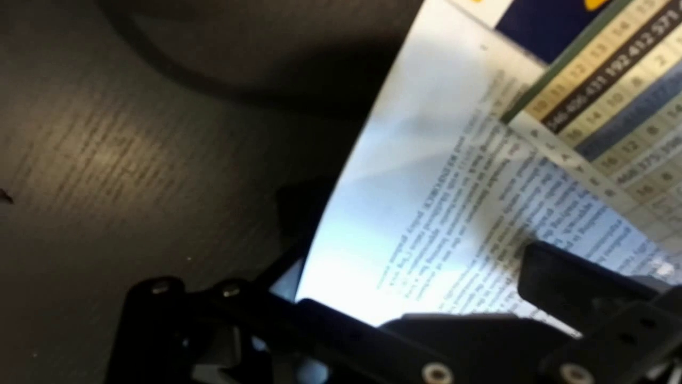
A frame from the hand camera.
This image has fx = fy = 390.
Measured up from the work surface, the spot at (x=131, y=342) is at 0.062 metres.
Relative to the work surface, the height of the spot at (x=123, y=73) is 0.000 metres.
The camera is 0.125 metres above the work surface.
